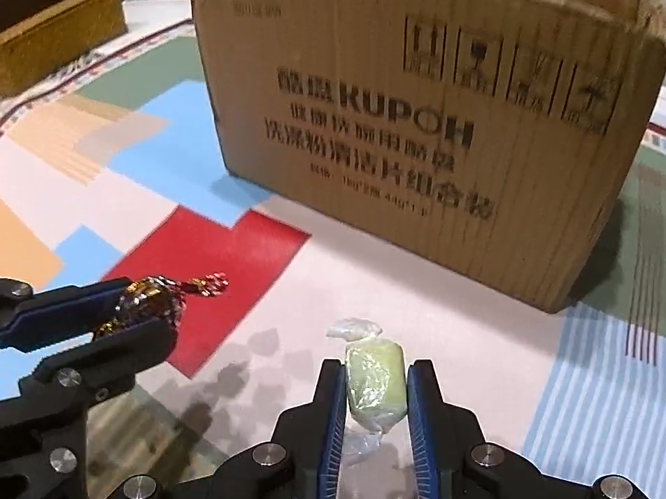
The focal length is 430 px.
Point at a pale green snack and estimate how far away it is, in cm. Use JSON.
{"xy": [375, 363], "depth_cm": 12.1}
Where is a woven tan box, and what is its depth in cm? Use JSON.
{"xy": [64, 31], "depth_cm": 47.7}
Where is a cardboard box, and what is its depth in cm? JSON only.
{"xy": [457, 98], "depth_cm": 15.4}
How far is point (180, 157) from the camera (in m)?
0.300
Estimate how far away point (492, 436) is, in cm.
16.5
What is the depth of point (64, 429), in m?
0.083
